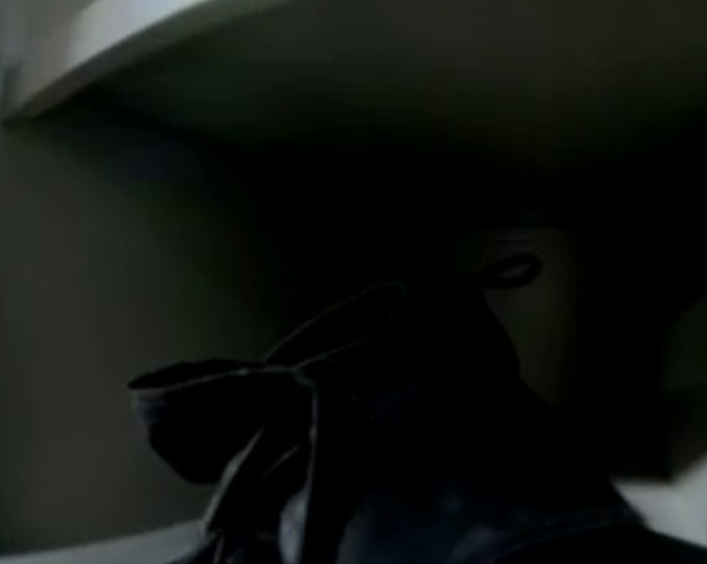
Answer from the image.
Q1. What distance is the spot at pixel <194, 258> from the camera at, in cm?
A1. 20.7 cm.

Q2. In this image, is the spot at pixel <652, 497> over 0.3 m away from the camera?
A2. No.

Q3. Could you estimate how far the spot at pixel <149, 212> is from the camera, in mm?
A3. 178 mm.

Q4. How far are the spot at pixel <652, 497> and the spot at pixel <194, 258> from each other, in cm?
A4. 32.1 cm.

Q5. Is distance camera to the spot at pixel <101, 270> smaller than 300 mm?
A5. Yes.

